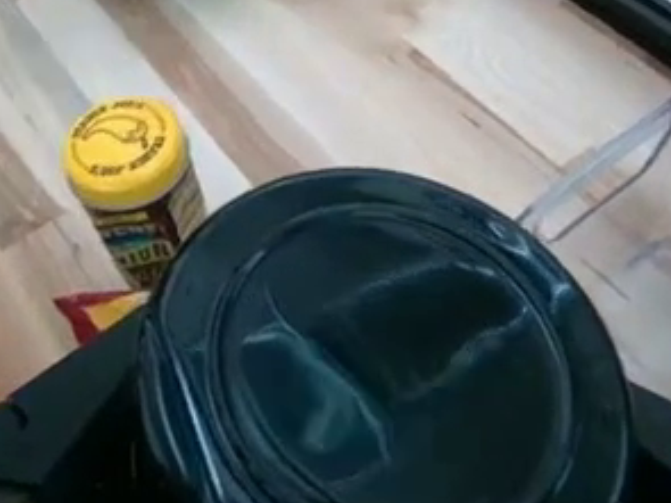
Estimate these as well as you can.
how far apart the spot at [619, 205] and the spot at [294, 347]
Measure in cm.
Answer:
35.3 centimetres
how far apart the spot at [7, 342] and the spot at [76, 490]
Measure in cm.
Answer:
32.1 centimetres
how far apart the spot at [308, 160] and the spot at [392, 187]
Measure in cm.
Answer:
33.3 centimetres
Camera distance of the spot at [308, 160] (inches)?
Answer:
15.9 inches
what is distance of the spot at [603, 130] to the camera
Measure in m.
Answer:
0.408 metres
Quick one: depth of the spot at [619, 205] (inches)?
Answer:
15.1 inches
